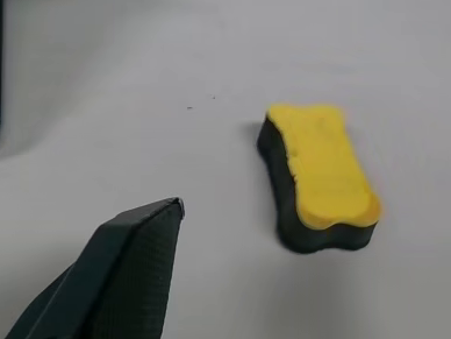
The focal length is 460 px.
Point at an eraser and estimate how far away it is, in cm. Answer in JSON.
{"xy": [329, 207], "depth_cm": 16.1}
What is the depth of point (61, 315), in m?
0.060
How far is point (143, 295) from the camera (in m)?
0.078
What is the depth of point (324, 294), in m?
0.155
